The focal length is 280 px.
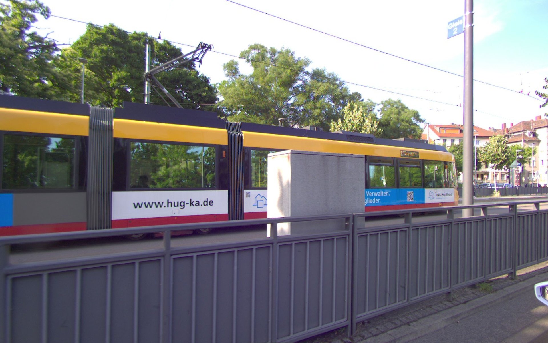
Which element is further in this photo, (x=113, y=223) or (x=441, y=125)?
(x=441, y=125)

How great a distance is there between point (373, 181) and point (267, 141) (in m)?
5.06

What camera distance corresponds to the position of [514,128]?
77305mm

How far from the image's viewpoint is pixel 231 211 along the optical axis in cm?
830

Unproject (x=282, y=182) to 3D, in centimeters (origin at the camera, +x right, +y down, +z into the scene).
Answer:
(5, 7, 214)

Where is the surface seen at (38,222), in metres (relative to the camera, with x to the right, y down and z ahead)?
(-5.13, 1.01, 6.07)

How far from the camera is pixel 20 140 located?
7.75m

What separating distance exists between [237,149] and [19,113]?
4989 mm

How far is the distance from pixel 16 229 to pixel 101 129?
2646mm

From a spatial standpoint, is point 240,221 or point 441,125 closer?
point 240,221

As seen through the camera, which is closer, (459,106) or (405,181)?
(459,106)

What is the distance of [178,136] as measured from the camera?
759 centimetres

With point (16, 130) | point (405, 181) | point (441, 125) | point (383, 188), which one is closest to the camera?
point (16, 130)

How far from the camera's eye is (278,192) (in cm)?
219

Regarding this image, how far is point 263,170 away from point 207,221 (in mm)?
5916

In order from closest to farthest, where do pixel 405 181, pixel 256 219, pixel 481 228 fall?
1. pixel 481 228
2. pixel 256 219
3. pixel 405 181

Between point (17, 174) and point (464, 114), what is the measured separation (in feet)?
34.8

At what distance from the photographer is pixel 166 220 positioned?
734cm

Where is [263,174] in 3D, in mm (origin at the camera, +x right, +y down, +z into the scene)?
(-109, 8, 2374)

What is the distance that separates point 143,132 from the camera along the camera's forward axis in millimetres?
7185

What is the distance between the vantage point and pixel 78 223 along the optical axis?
641cm

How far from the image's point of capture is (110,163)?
668 cm

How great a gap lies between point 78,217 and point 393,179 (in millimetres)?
10971
